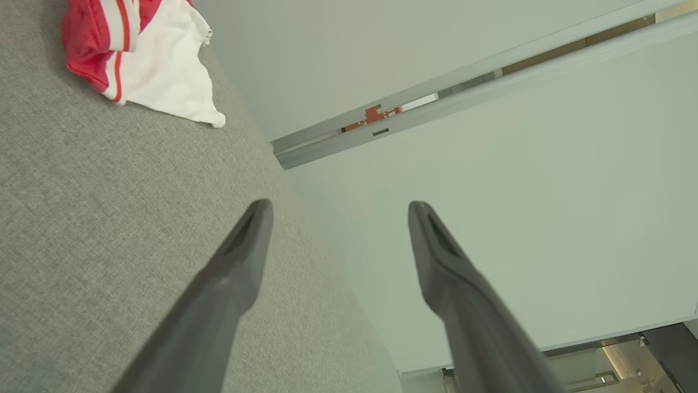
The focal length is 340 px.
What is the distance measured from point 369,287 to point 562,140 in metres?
0.61

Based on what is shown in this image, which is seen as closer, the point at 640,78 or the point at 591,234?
the point at 640,78

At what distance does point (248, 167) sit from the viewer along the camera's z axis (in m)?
0.35

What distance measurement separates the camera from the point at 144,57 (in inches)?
9.58

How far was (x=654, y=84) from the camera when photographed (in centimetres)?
67.2

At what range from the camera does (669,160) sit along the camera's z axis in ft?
2.49

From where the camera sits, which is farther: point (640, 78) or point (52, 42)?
point (640, 78)

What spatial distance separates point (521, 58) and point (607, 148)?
29.6cm

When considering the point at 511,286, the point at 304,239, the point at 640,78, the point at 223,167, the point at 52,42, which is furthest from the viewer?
the point at 511,286

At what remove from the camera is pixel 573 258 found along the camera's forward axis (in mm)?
920

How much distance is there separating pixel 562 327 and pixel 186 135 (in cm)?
122.7

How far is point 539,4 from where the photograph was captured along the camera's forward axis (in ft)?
1.98

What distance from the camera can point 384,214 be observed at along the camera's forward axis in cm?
85.1

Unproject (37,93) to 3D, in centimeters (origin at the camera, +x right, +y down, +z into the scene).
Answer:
(-16.1, -5.3, 15.9)

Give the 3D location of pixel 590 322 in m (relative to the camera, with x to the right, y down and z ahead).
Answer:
(0.743, 0.390, 1.059)

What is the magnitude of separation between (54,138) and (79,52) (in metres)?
0.05

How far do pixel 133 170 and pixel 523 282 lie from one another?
1022mm

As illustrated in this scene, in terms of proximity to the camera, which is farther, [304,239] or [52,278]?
[304,239]

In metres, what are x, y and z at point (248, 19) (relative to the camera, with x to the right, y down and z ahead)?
(-0.192, -0.337, 0.623)

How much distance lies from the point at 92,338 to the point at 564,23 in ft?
2.61

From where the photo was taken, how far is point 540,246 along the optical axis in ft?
2.95

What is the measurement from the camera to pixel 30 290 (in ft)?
0.45

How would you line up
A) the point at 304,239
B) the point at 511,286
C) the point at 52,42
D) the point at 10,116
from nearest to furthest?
the point at 10,116 → the point at 52,42 → the point at 304,239 → the point at 511,286
